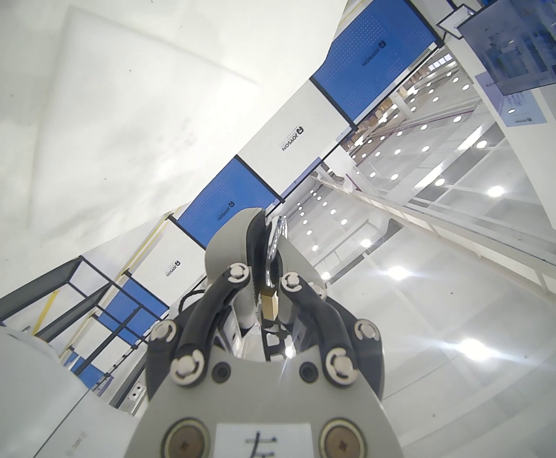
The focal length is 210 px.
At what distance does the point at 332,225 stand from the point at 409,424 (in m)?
8.115

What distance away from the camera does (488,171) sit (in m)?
6.416

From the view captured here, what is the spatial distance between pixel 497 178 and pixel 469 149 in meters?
1.807

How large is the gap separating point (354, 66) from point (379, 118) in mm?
10259

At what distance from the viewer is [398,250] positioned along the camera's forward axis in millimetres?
8384

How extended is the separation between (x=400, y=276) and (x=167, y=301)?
8.061m

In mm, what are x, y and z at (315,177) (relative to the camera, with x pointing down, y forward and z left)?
(-2928, 11678, -2518)

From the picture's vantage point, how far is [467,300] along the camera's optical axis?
591.6 cm

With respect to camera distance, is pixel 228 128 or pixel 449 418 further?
pixel 449 418

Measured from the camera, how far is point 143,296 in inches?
151.66

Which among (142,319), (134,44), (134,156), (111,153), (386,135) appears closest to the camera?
(134,44)

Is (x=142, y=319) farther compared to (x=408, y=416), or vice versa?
(x=408, y=416)

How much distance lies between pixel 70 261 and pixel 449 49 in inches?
186.76

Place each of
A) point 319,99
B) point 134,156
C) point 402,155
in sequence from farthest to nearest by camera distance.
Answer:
point 402,155 → point 319,99 → point 134,156

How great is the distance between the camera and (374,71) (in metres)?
2.462

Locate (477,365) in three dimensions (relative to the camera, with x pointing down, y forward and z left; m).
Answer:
(3.737, 5.104, -5.639)

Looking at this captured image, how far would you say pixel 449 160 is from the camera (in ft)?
24.931

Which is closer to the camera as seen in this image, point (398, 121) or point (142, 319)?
point (142, 319)

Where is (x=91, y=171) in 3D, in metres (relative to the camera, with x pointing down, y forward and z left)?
(-0.054, 0.188, 0.169)

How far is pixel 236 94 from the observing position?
30.2 centimetres

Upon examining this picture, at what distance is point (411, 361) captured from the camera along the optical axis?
6349 mm

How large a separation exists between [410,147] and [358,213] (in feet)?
12.373

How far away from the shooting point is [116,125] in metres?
0.167
